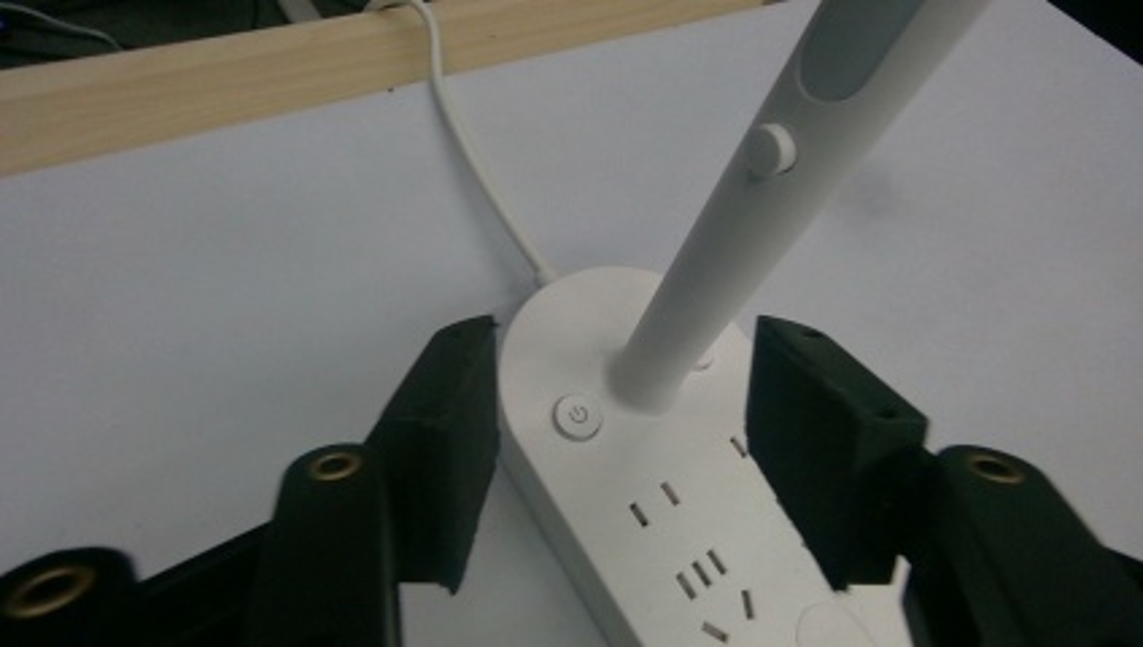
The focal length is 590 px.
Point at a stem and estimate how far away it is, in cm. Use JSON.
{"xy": [756, 203], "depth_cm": 12.0}
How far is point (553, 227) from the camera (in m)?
0.274
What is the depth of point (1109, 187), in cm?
38.6
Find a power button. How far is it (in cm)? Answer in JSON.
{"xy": [578, 413], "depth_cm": 19.2}
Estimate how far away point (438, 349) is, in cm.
9.2
